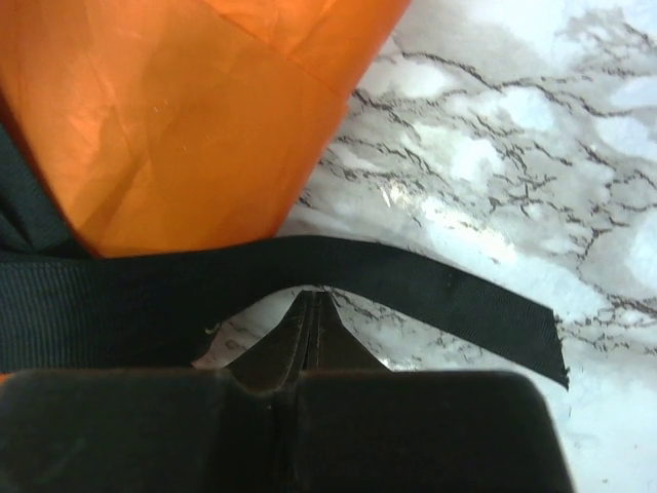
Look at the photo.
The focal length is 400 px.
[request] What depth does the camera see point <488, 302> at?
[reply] 15.3 cm
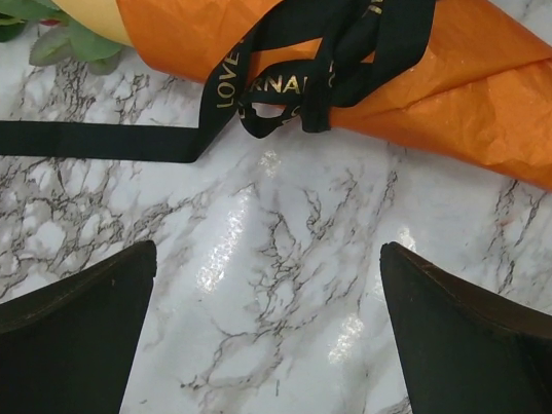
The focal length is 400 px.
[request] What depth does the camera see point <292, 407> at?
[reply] 29.3 cm
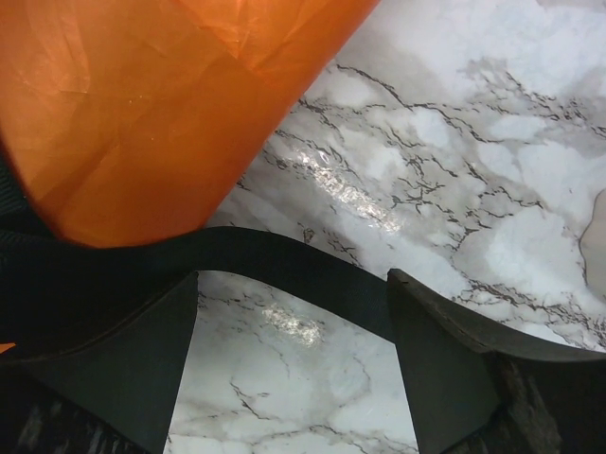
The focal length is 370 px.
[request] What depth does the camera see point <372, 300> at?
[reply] 17.5 cm
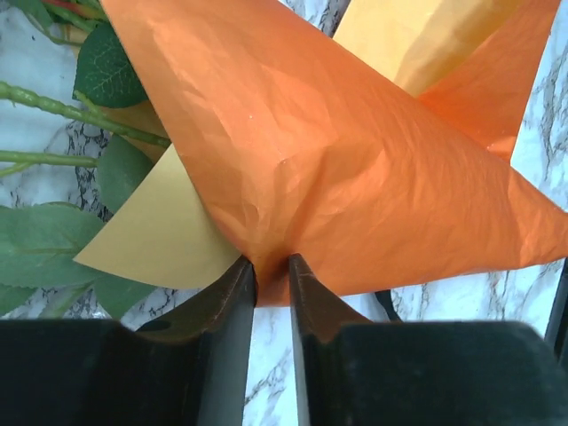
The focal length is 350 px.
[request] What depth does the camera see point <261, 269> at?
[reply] 13.9 cm
